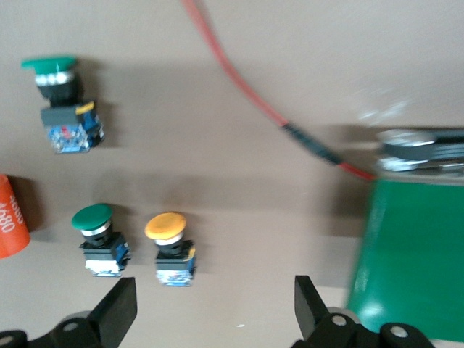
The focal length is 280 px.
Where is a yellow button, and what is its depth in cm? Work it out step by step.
Location: (164, 226)
Edges: (146, 226), (184, 226)
Span in the image = 184 − 146 = 38 px
True span ≈ 3.8 cm
Distance from the camera = focal length × true span / span in the image = 280 × 3.8 / 38 = 28.0 cm
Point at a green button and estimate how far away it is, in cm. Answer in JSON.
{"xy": [90, 217], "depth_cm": 28.2}
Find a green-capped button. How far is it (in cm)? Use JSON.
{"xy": [44, 65], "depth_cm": 21.4}
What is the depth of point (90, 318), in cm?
11.3
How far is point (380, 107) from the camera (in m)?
0.229
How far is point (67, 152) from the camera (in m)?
0.248
